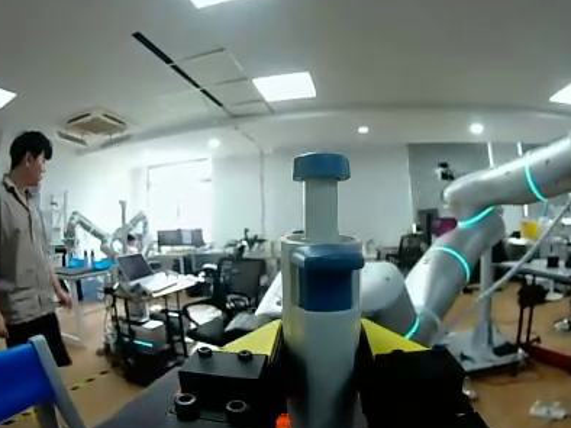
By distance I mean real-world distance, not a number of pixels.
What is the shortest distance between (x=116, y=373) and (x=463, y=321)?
3419 millimetres

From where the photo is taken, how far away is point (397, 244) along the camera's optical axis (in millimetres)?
5077

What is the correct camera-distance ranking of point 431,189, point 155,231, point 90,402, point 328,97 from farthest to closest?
point 155,231 > point 431,189 > point 328,97 > point 90,402

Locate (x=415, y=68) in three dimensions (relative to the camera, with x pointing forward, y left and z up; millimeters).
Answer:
(2664, -1281, 1474)

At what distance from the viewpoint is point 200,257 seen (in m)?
5.35

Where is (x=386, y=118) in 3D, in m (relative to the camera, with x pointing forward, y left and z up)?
(3.840, -1.336, 1.291)

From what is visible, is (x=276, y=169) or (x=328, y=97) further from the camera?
(x=276, y=169)

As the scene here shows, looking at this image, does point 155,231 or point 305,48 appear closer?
point 305,48

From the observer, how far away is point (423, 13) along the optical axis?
175.7 centimetres

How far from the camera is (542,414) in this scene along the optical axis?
0.96 metres

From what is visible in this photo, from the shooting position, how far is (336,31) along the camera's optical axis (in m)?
2.11

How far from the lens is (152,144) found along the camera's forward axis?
457.1 centimetres

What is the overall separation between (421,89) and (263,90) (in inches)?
71.91

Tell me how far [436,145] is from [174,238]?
5281mm

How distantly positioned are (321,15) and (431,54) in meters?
1.18

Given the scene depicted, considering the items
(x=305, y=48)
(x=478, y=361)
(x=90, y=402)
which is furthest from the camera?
(x=305, y=48)

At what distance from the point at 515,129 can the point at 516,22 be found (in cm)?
303.6

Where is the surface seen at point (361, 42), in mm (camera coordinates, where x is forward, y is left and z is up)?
(2269, -615, 1457)

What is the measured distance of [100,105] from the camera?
302.7 centimetres

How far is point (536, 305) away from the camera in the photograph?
2789mm

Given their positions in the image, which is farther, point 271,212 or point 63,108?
point 271,212

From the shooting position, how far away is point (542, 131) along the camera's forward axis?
3.78 meters

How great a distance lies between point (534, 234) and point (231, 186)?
512.6 cm
